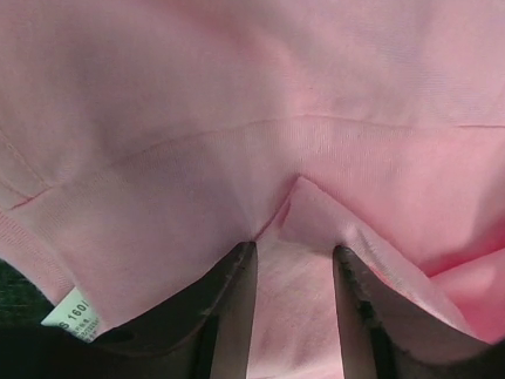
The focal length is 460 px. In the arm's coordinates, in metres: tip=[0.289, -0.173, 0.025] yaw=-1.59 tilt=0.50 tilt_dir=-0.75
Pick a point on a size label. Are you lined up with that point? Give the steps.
Size label: pixel (73, 313)
Going straight down, the gripper lands at: (292, 255)
Error right in the image ≈ -0.071 m
Error up in the image ≈ -0.014 m
Image right, in the arm's axes = (cos(yaw), sin(yaw)) = (cos(-1.59), sin(-1.59)) = (-0.019, -1.000)
Image up, in the arm's axes = (-sin(yaw), cos(yaw)) = (1.000, -0.019)
Move = error right × image right + error up × image up = -0.071 × (-0.019, -1.000) + (-0.014) × (1.000, -0.019) = (-0.013, 0.071) m
New position = tip + move = (0.289, -0.173) + (-0.013, 0.071) = (0.276, -0.102) m
Length of the move = √((-0.013)² + 0.071²) = 0.072 m
Lined up (within 0.02 m)? 0.072 ≥ 0.02, so no
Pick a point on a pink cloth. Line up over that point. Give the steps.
Pink cloth: pixel (432, 93)
Going straight down, the gripper lands at: (292, 255)
Error right in the image ≈ 0.043 m
Error up in the image ≈ 0.052 m
Image right, in the arm's axes = (cos(yaw), sin(yaw)) = (cos(-1.59), sin(-1.59)) = (-0.019, -1.000)
Image up, in the arm's axes = (-sin(yaw), cos(yaw)) = (1.000, -0.019)
Move = error right × image right + error up × image up = 0.043 × (-0.019, -1.000) + 0.052 × (1.000, -0.019) = (0.051, -0.044) m
New position = tip + move = (0.289, -0.173) + (0.051, -0.044) = (0.340, -0.217) m
Length of the move = √(0.051² + (-0.044)²) = 0.067 m
Already lined up (within 0.02 m)? 0.067 ≥ 0.02, so no
